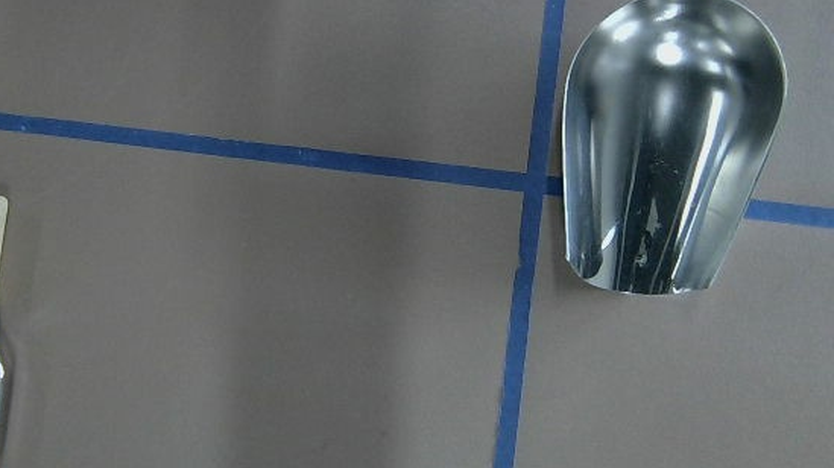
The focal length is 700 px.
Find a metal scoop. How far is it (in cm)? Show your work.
Pixel: (676, 82)
Endpoints: (608, 18), (783, 77)
Span in the image = sqrt((783 - 608)^2 + (77 - 18)^2) = 185 px
Real span ≈ 8.2 cm
Distance from the camera = focal length * real span / span in the image = 700 * 8.2 / 185 = 31.0 cm
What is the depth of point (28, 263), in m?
0.40
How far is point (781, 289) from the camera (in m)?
0.35
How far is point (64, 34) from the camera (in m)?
0.41
